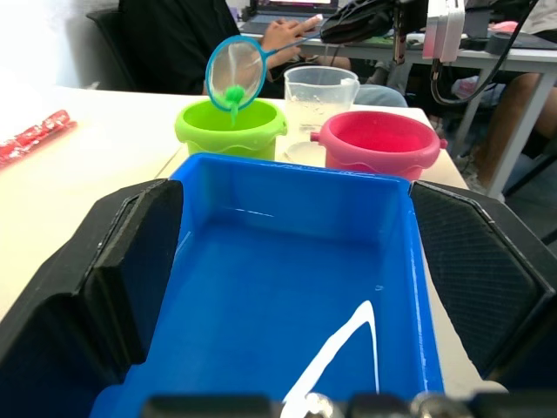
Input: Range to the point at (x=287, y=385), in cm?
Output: 20.4 centimeters
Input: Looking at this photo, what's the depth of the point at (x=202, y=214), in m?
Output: 0.319 meters
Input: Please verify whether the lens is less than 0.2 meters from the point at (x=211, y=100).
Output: no
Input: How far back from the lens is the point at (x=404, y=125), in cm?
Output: 37.2 centimeters
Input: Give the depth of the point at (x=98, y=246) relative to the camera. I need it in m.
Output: 0.060 meters
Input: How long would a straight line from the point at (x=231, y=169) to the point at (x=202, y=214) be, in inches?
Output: 2.0 inches
